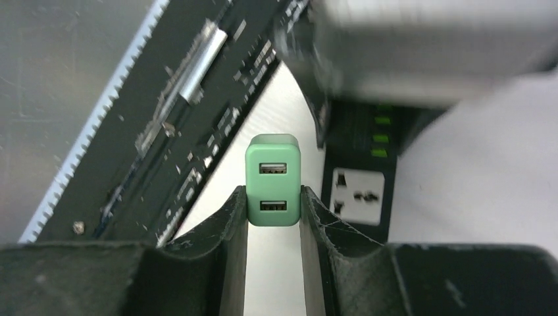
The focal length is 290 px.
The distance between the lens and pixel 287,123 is 24.4 centimeters.
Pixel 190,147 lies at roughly 25.5 centimeters from the camera.
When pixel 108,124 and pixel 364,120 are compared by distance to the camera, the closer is pixel 364,120.
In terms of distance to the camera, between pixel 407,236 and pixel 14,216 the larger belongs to pixel 14,216.
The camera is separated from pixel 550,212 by 21.0 centimeters.
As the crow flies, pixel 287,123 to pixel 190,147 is 9.0 centimeters.
